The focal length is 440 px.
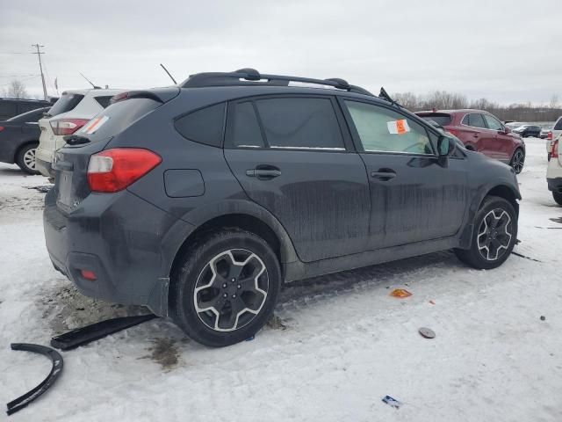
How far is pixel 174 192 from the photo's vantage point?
8.52 feet

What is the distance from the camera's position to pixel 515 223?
446cm

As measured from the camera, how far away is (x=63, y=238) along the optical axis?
2.73 meters

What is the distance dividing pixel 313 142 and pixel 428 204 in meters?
1.26

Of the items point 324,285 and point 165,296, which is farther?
point 324,285

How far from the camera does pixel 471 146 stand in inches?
412

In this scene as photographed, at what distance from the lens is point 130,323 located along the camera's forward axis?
10.2 feet

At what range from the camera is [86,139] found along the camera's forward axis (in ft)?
9.46

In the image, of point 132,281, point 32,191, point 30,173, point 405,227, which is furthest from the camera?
point 30,173

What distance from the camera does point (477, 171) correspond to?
417 centimetres

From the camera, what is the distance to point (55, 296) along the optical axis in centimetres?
358

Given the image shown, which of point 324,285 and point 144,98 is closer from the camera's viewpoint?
point 144,98

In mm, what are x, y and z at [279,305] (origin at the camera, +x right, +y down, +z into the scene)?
(-10, 751, 3502)

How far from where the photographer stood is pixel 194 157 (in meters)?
2.70

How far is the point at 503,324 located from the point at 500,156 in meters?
9.57

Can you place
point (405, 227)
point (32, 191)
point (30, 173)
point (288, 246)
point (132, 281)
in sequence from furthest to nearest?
point (30, 173), point (32, 191), point (405, 227), point (288, 246), point (132, 281)

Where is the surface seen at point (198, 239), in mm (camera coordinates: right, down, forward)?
(-519, 179, 2756)

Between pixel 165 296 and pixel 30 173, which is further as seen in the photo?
pixel 30 173

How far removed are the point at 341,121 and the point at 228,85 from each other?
91cm

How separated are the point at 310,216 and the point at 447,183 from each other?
1.52 m

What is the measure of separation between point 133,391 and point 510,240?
12.4 feet

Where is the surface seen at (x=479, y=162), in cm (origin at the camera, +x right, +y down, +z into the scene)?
(191, -47, 424)

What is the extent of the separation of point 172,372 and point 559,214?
6.91 m
